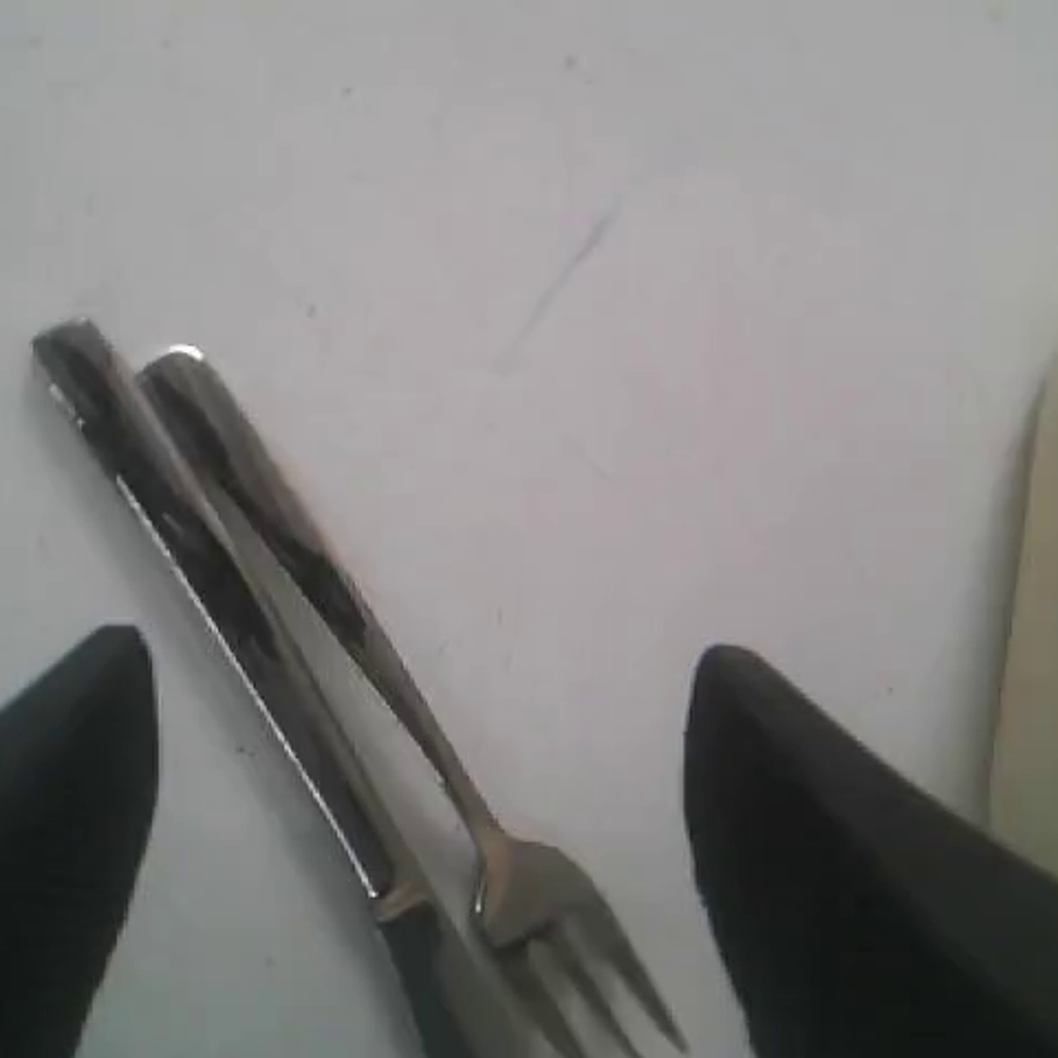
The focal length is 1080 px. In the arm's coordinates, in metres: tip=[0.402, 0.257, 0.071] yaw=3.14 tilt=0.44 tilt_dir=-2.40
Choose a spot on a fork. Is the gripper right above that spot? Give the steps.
Fork: pixel (406, 704)
Spot straight below the gripper: (319, 655)
Offset right in the image ~ 0.016 m
Offset up in the image ~ -0.010 m
Image right, in the arm's axes = (cos(yaw), sin(yaw)) = (cos(3.14), sin(3.14)) = (-1.000, 0.002)
Image up, in the arm's axes = (-sin(yaw), cos(yaw)) = (-0.002, -1.000)
Move = offset right * image right + offset up * image up = 0.016 * (-1.000, 0.002) + (-0.010) * (-0.002, -1.000) = (-0.016, 0.010) m
Target = tip + move = (0.402, 0.257) + (-0.016, 0.010) = (0.386, 0.267) m
Length of the move = sqrt((-0.016)**2 + 0.010**2) = 0.019 m
Lined up (within 0.02 m)? 0.019 < 0.02, so yes
